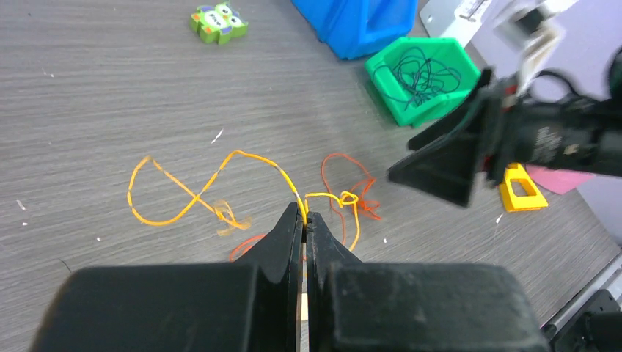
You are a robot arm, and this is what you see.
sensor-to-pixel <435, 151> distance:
28 centimeters.
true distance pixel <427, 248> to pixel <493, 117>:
23 centimeters.
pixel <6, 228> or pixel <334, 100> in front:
Pixel <6, 228>.
